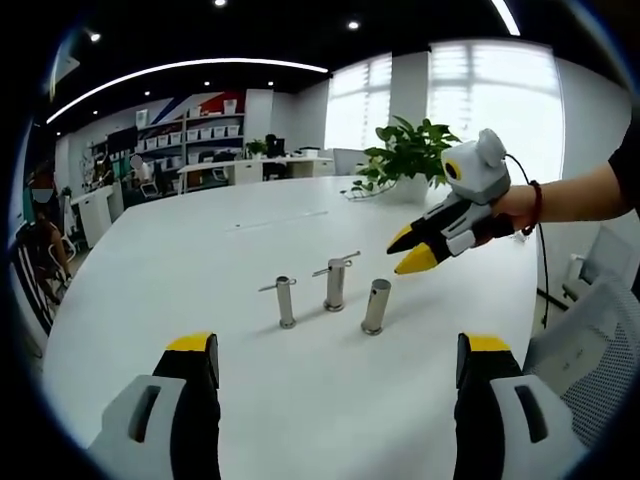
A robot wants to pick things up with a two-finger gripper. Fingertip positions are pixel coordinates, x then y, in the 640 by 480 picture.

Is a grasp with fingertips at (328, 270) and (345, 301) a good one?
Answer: Yes

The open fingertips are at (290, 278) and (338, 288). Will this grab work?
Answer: No

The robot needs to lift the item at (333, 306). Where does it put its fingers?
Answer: [[308, 284], [349, 284]]

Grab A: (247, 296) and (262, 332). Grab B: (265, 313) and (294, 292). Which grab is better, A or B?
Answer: B

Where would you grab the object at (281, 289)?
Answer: [[264, 316], [300, 293]]

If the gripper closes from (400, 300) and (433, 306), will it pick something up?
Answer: No

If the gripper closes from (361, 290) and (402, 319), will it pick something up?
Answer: Yes

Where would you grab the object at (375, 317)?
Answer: [[357, 302], [394, 310]]

